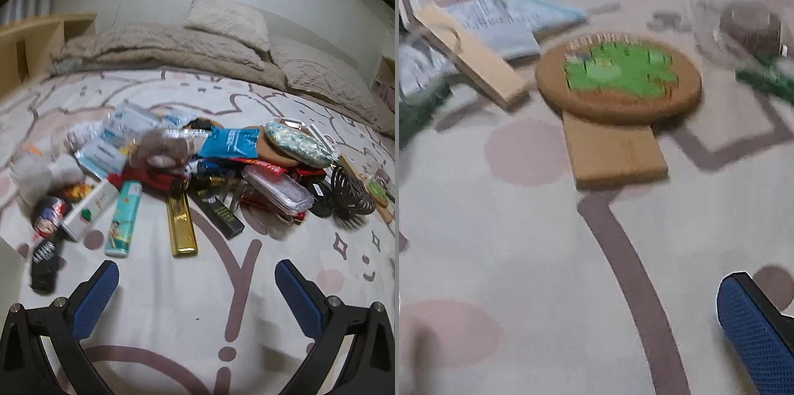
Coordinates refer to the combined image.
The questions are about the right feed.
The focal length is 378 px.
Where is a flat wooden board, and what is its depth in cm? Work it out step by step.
Pixel: (618, 154)
Opposite edges: (567, 151), (658, 145)
Size in the image = √((658 − 567)² + (151 − 145)²) = 91 px
True size ≈ 4.2 cm
Distance from the camera = focal length × true size ÷ size in the image = 378 × 4.2 ÷ 91 = 17.4 cm
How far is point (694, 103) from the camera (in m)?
0.197
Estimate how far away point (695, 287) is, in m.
0.127
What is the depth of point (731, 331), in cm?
9.9
